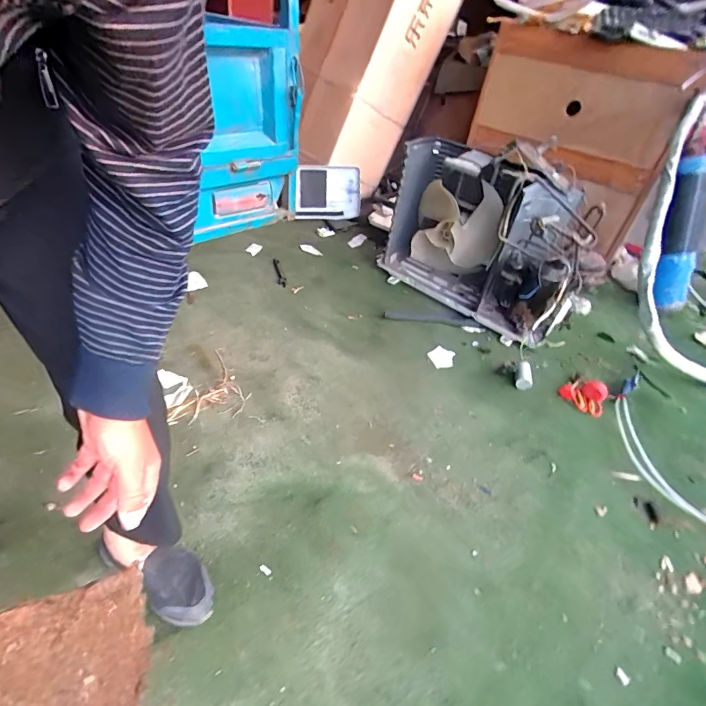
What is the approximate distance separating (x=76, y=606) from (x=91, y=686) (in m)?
0.09

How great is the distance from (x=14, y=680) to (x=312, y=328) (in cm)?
127.4

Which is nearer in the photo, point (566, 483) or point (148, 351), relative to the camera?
point (148, 351)

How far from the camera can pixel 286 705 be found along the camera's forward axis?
0.72 m

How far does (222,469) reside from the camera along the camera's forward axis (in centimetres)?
104.2

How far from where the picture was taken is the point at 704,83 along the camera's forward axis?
66.34 inches

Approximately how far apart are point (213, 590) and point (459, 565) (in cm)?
52.6

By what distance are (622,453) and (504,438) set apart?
0.37m

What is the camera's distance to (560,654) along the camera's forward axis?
2.722ft

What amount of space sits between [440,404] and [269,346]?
24.75 inches

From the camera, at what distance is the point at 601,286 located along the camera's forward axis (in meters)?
2.02

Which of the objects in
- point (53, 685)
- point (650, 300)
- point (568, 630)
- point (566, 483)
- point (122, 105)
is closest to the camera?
point (122, 105)

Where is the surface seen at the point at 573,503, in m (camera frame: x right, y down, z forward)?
(0.575, 0.393, 1.068)

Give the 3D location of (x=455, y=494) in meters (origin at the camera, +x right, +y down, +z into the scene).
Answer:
(0.273, 0.377, 1.092)

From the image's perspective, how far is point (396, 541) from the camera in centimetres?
95.1

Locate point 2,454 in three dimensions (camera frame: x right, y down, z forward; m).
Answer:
(-0.882, 0.254, 1.029)

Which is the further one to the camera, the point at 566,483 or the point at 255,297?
the point at 255,297

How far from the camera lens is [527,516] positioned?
3.440ft

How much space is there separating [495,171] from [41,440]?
1.70 metres

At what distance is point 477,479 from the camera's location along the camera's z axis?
1.13 meters

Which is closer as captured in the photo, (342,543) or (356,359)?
(342,543)

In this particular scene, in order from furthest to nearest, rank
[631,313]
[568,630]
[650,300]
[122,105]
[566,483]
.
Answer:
[631,313], [650,300], [566,483], [568,630], [122,105]

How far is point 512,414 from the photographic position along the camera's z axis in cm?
136.9
